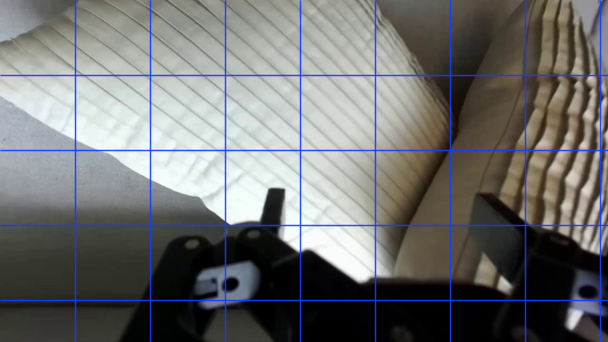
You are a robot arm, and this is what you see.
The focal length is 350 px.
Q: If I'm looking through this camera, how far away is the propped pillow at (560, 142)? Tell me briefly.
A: 29 cm or so.
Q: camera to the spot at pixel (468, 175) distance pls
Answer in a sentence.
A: The depth is 29 cm.
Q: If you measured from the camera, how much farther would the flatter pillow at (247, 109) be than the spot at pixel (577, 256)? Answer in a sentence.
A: It's 17 cm farther away.
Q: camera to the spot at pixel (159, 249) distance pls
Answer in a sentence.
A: I'd estimate 37 cm.
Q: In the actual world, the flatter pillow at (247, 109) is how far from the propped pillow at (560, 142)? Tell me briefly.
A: Straight line: 26 cm.
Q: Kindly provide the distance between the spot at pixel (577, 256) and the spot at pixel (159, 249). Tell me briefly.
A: Roughly 36 cm in a straight line.
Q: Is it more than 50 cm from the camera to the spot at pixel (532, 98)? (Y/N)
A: N
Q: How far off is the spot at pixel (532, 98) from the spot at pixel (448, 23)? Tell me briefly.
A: Approximately 20 cm.
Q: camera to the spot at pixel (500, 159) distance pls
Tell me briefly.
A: Depth: 29 cm.
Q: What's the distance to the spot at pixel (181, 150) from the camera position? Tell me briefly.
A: Close to 28 cm.
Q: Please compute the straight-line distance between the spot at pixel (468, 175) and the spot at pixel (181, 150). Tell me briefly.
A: Straight line: 24 cm.
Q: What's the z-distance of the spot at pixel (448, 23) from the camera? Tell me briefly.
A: 46 cm, roughly.
